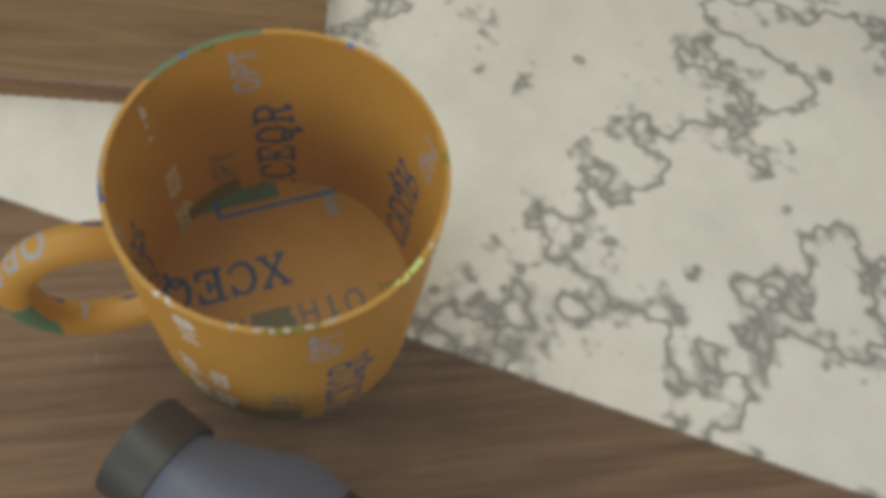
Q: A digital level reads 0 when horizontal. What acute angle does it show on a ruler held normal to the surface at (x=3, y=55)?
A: 90 deg
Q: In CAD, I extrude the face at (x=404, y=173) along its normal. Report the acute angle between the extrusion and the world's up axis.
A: 89 deg
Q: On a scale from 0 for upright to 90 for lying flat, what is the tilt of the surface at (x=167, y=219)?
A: 1 deg
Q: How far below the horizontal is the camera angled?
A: 63 deg
